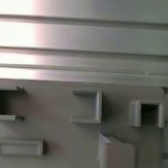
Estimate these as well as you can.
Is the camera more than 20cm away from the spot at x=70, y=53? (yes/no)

yes

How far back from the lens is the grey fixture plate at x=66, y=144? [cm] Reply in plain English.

In camera coordinates, the grey fixture plate at x=66, y=144 has a depth of 38.9cm.

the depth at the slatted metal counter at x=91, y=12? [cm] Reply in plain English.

From the look of it, the slatted metal counter at x=91, y=12 is 41.2cm from the camera.

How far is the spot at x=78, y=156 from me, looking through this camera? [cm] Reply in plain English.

From where the picture was taken, the spot at x=78, y=156 is about 38.8cm away.

